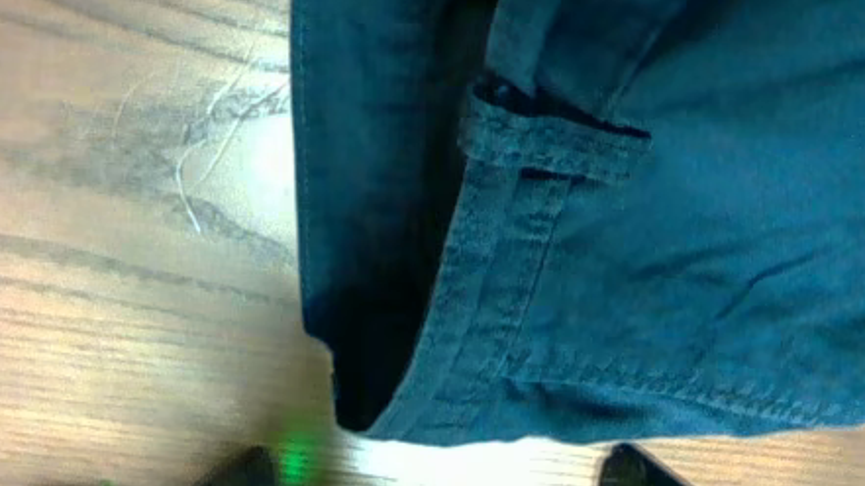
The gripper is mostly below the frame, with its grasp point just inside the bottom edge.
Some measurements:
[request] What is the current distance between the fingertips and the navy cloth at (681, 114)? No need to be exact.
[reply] 14 cm
